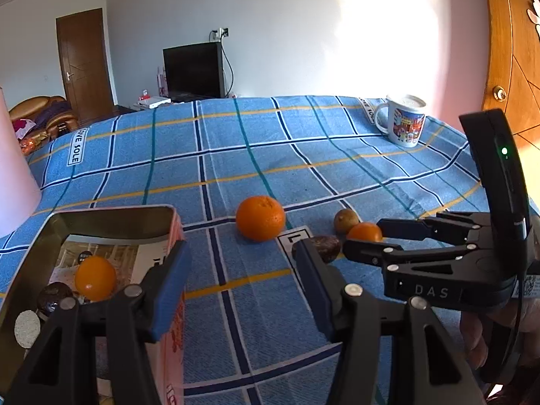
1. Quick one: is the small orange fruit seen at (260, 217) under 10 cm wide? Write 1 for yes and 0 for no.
1
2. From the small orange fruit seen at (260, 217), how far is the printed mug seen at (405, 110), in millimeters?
374 mm
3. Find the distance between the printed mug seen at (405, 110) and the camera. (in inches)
13.9 in
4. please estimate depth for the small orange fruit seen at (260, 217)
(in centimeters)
20.6 cm
